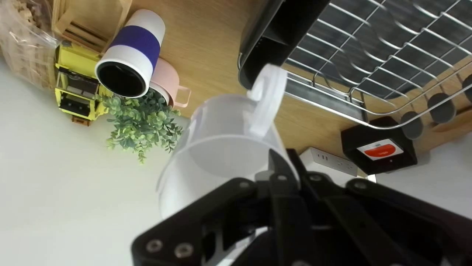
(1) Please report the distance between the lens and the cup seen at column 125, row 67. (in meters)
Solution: It's roughly 0.466 m from the lens.
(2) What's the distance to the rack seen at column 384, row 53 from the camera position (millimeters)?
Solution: Estimated at 507 mm.
